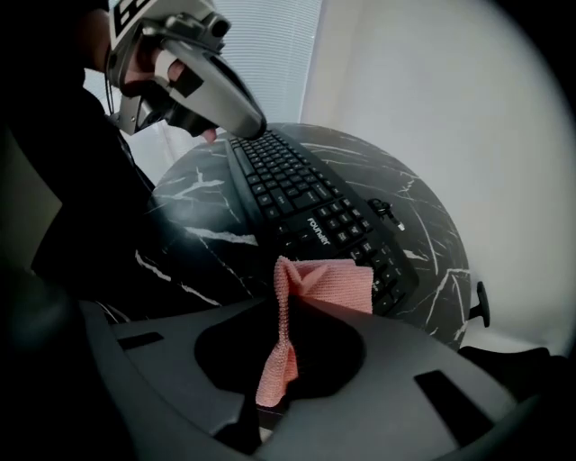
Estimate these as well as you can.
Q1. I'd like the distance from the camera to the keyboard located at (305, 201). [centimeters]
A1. About 17.7 centimeters.

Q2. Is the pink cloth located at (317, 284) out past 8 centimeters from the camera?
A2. Yes.

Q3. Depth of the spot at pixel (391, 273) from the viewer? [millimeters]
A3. About 126 millimeters.

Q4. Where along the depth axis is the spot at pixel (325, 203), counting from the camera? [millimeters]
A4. About 177 millimeters.

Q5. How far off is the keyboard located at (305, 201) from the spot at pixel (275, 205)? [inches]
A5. About 1.6 inches.

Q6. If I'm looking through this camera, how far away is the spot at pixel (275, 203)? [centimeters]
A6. About 17.7 centimeters.

